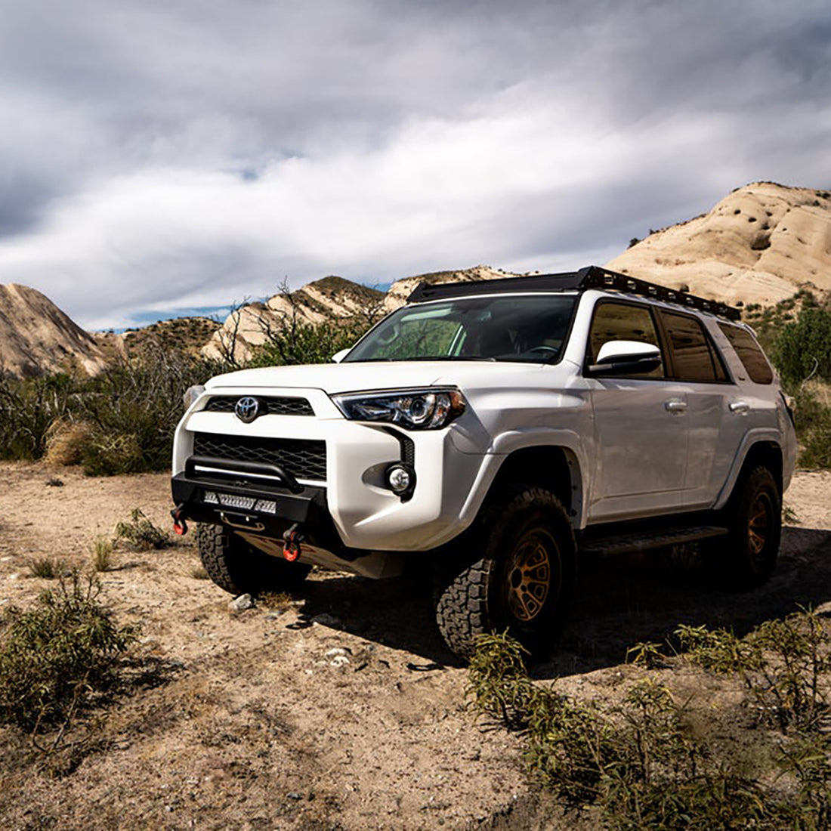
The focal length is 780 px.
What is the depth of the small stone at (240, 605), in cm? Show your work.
Edges: (229, 610), (254, 598)
Real span: about 17.9 cm
Apparent span = sqrt((254 - 229)^2 + (610 - 598)^2) = 28 px
Distance = focal length * real span / apparent span = 780 * 17.9 / 28 = 498.6 cm
